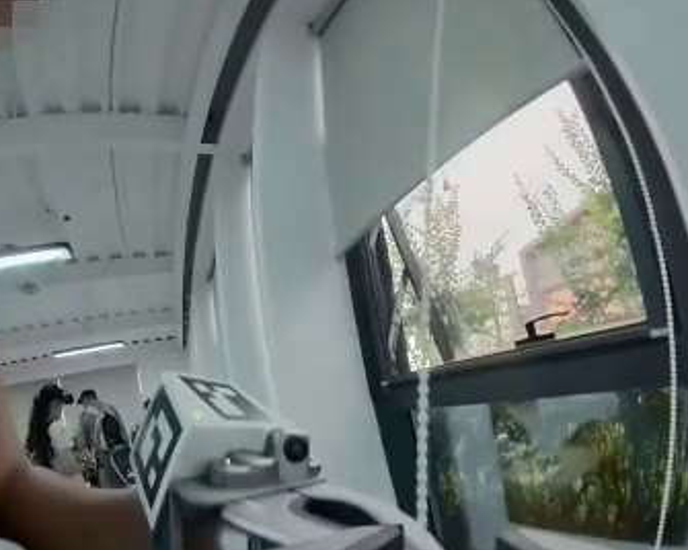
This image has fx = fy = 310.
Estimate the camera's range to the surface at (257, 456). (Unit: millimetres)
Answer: 154 millimetres
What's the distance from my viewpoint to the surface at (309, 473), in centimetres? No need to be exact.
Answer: 17 centimetres
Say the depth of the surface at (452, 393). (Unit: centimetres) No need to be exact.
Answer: 61 centimetres
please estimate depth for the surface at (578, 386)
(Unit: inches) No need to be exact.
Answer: 14 inches
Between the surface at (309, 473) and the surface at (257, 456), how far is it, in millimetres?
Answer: 36 millimetres
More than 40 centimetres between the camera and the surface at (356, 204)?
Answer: yes
